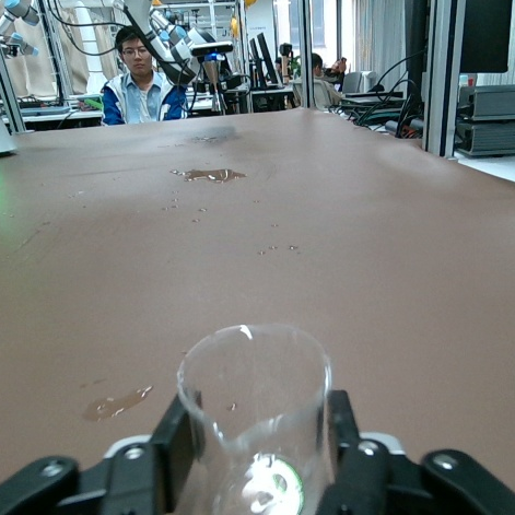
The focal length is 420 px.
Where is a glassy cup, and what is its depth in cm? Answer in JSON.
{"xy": [253, 383], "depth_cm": 16.3}
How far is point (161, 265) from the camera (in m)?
0.396
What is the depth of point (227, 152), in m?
0.943
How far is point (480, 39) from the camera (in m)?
0.976
